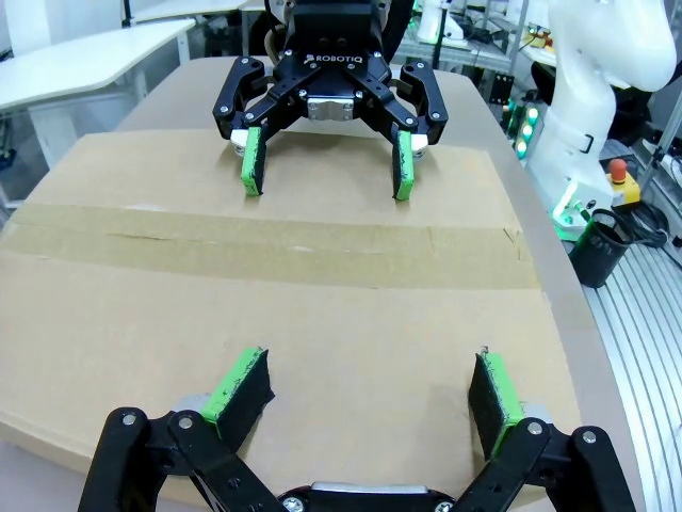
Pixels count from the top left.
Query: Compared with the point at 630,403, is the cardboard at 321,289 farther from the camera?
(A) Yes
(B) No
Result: B
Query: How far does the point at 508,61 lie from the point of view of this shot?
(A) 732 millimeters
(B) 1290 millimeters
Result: B
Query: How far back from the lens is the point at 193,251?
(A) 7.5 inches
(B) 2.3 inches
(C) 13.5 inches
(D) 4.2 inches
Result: A
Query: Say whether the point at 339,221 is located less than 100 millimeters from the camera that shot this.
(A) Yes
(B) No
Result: B
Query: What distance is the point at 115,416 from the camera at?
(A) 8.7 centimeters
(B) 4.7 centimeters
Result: A
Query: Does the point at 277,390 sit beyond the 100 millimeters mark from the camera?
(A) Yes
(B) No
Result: A
